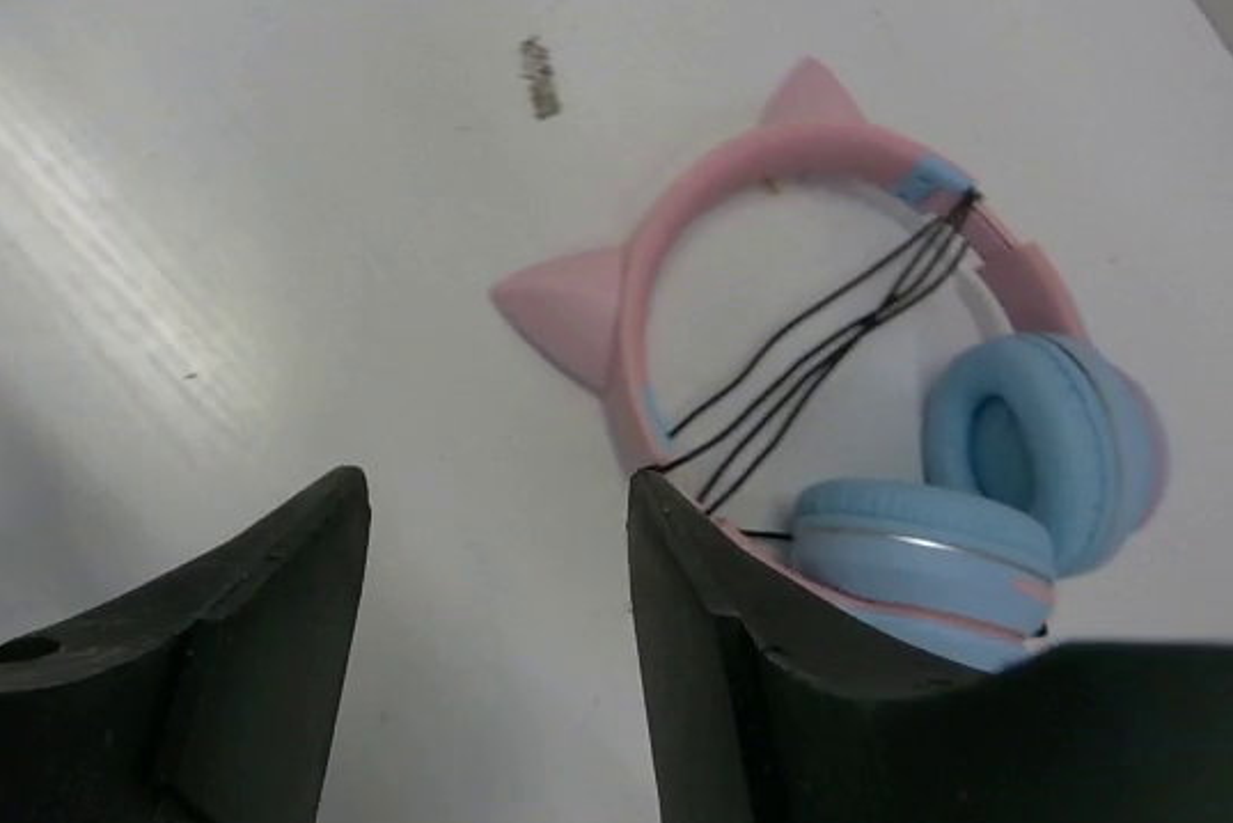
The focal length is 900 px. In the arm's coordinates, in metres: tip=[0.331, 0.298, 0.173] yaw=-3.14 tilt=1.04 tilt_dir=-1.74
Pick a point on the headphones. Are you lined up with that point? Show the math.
Headphones: pixel (1041, 439)
Going straight down, the gripper lands at: (380, 498)
Error right in the image ≈ 0.213 m
Error up in the image ≈ 0.022 m
Image right, in the arm's axes = (cos(yaw), sin(yaw)) = (cos(-3.14), sin(-3.14)) = (-1.000, -0.002)
Image up, in the arm's axes = (-sin(yaw), cos(yaw)) = (0.002, -1.000)
Move = error right * image right + error up * image up = 0.213 * (-1.000, -0.002) + 0.022 * (0.002, -1.000) = (-0.213, -0.022) m
New position = tip + move = (0.331, 0.298) + (-0.213, -0.022) = (0.118, 0.276) m
Length of the move = sqrt((-0.213)^2 + (-0.022)^2) = 0.214 m
Lined up (within 0.02 m)? 0.214 >= 0.02, so no
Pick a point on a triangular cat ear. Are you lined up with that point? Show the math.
Triangular cat ear: pixel (562, 301)
Going straight down, the gripper lands at: (380, 498)
Error right in the image ≈ 0.058 m
Error up in the image ≈ 0.067 m
Image right, in the arm's axes = (cos(yaw), sin(yaw)) = (cos(-3.14), sin(-3.14)) = (-1.000, -0.002)
Image up, in the arm's axes = (-sin(yaw), cos(yaw)) = (0.002, -1.000)
Move = error right * image right + error up * image up = 0.058 * (-1.000, -0.002) + 0.067 * (0.002, -1.000) = (-0.058, -0.067) m
New position = tip + move = (0.331, 0.298) + (-0.058, -0.067) = (0.273, 0.231) m
Length of the move = sqrt((-0.058)^2 + (-0.067)^2) = 0.089 m
Lined up (within 0.02 m)? 0.089 >= 0.02, so no
